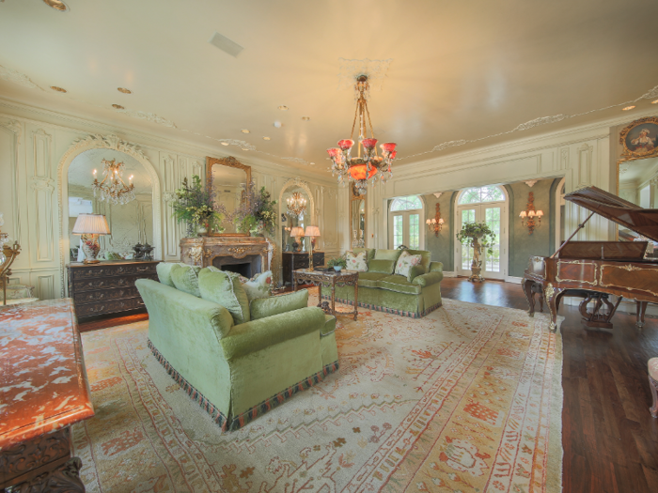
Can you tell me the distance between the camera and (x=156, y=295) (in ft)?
7.37

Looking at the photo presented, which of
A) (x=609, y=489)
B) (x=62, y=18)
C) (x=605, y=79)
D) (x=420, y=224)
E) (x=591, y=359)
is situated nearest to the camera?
(x=609, y=489)

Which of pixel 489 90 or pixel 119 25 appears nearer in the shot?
pixel 119 25

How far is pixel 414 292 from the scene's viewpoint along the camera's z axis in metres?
3.89

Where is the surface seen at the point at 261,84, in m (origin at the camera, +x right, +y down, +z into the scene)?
(-0.78, -1.87, 3.16)

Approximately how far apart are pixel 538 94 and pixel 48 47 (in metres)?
5.22

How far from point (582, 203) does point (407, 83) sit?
2404 mm

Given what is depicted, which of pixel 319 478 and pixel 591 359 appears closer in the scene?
pixel 319 478

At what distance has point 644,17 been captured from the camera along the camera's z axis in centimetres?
218

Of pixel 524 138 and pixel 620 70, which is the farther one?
pixel 524 138

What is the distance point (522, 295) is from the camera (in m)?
5.52

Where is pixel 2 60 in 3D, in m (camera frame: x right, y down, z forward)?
(-3.21, -1.83, 2.67)

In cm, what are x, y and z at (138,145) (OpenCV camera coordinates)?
(-307, -164, 439)

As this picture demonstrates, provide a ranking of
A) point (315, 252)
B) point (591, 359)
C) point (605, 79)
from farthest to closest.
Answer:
point (315, 252) → point (605, 79) → point (591, 359)

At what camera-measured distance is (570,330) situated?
3.36m

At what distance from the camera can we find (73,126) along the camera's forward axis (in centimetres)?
386

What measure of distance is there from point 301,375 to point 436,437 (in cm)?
96

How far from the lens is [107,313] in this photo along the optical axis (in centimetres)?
382

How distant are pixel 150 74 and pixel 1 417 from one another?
133 inches

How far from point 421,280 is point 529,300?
1.59 m

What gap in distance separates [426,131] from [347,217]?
11.3 ft

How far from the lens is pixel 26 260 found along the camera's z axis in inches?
138

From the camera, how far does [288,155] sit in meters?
5.73
